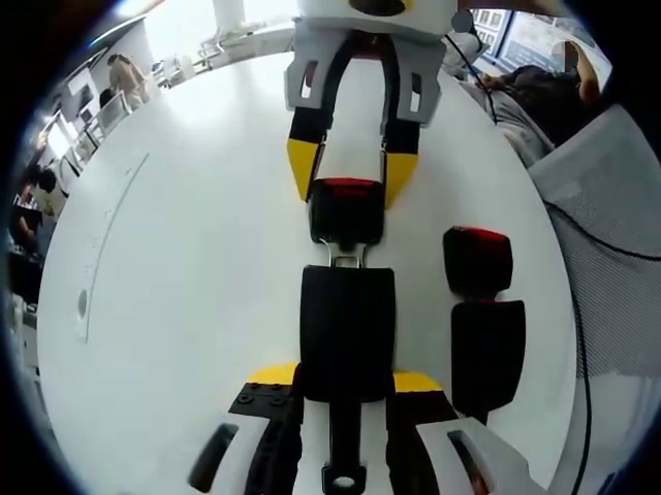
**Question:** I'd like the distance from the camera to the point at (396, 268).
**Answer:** It's about 0.147 m away.

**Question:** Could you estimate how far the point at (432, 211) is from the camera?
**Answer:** The camera is 0.165 m from the point at (432, 211).

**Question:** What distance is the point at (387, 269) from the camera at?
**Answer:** About 0.116 m.

